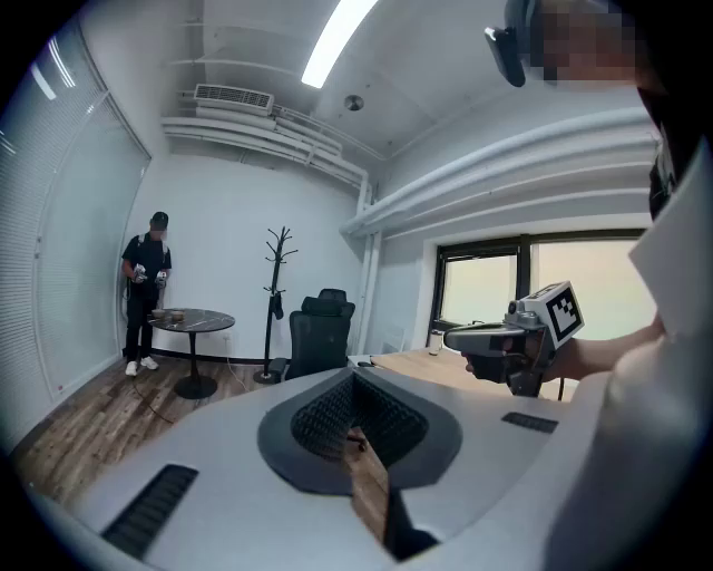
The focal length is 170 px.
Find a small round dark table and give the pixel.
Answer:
[192, 321]

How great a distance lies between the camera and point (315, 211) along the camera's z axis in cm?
223.1

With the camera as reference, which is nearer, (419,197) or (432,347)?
(432,347)

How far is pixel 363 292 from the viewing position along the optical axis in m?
2.303

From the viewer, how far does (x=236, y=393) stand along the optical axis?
4.148 feet

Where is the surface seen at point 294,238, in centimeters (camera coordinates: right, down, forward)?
(-77.7, -63.3, 209.8)

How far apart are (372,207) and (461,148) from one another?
113.5 cm

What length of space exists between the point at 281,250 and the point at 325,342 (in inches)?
44.76

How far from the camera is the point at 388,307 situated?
2.081 metres

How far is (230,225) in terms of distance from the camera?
1.687 m

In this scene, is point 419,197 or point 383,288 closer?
point 419,197

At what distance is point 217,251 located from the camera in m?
1.633

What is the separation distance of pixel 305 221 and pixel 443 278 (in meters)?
1.914

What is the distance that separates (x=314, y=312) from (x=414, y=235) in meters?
1.455

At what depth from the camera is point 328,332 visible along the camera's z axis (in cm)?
134.8

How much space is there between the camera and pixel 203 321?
1.084 metres

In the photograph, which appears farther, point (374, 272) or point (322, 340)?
point (374, 272)

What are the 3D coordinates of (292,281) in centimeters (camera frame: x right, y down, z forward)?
(-78.7, -5.6, 208.3)
